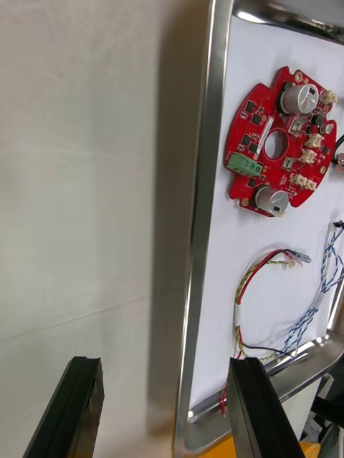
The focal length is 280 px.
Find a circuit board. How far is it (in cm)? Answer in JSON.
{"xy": [304, 156], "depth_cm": 19.8}
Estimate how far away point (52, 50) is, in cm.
11.5
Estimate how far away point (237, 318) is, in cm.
24.7
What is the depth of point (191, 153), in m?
0.166
